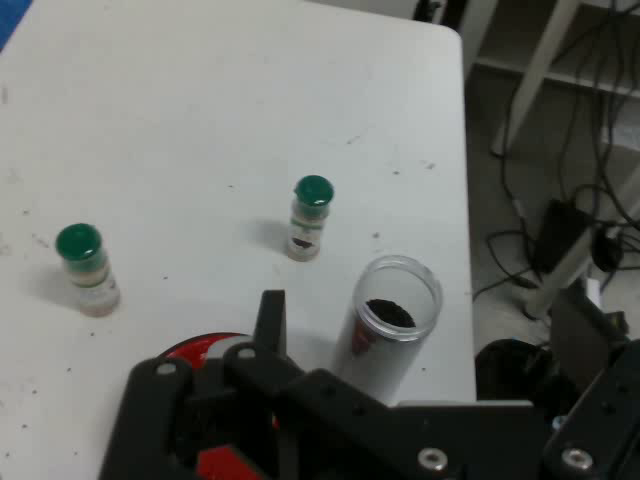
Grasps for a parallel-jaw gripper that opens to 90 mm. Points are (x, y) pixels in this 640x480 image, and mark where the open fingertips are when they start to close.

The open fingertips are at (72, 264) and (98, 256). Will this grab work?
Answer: No

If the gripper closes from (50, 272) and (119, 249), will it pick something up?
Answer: Yes

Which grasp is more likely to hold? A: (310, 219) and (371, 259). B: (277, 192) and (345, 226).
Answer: B

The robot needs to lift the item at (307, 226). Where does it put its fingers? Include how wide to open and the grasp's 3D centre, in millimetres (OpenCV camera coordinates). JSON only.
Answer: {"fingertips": [[281, 203], [341, 214]], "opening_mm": 59, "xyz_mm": [-9, -30, 594]}

